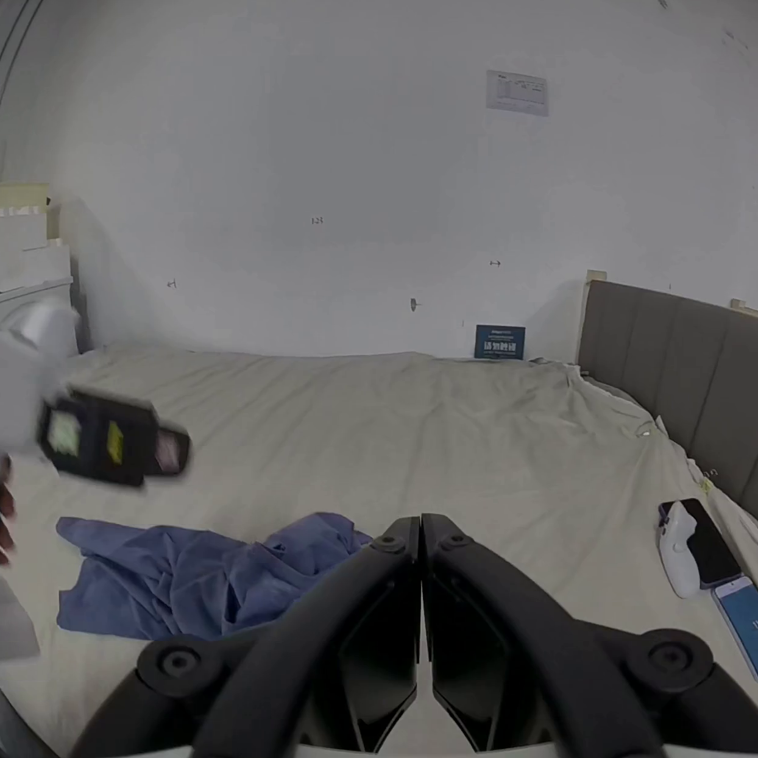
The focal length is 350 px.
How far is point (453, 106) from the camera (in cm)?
95.0
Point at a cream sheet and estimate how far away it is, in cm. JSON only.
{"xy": [555, 470], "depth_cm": 53.5}
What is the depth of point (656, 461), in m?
0.52
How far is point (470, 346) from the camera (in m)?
1.21
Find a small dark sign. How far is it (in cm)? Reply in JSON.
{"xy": [494, 340], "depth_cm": 120.8}
